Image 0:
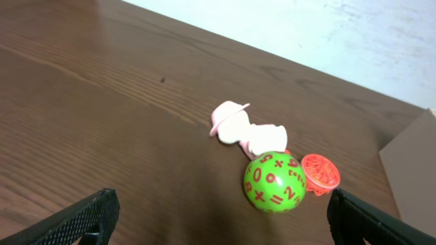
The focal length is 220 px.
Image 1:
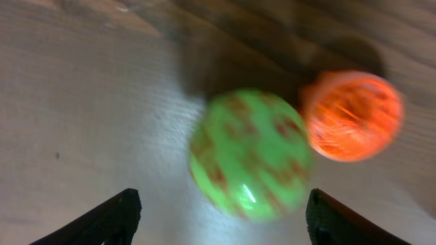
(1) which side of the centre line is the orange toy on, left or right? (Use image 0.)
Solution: Right
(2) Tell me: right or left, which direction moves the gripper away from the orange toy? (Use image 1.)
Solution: Left
